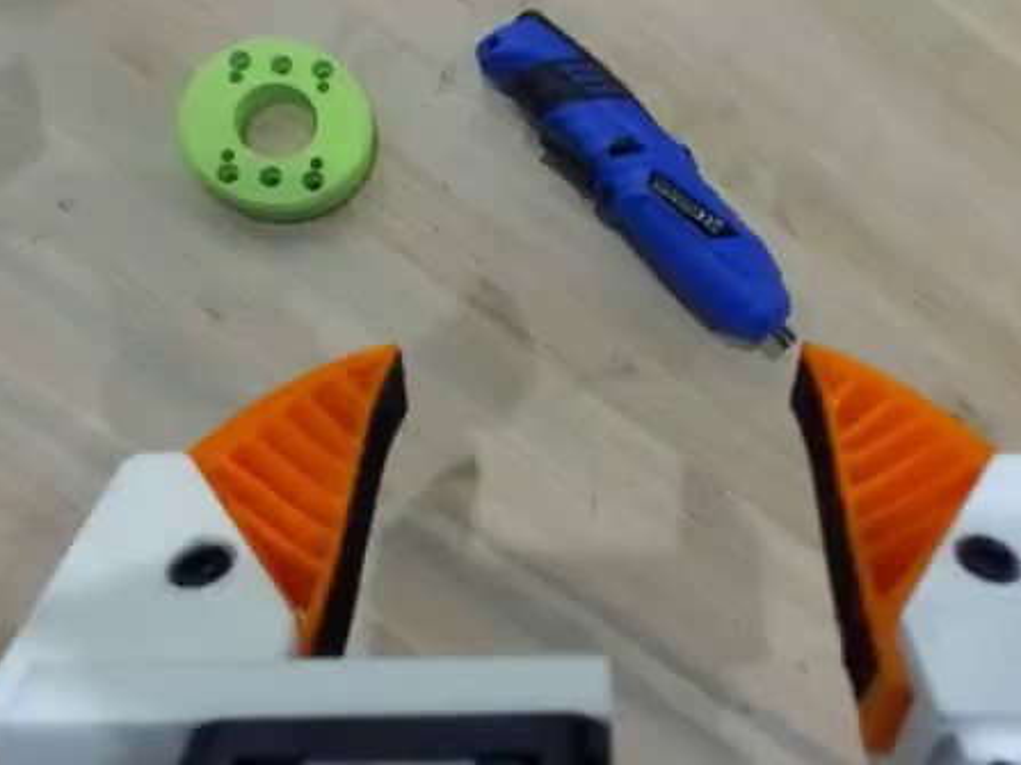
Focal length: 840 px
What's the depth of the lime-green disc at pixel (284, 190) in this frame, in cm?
That's 39cm.
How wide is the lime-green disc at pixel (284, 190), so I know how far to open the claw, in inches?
Best guess: 3in.
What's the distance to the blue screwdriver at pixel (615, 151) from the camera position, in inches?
Somewhere near 16in.
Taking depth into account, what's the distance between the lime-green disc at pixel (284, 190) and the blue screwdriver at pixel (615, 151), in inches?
~6in
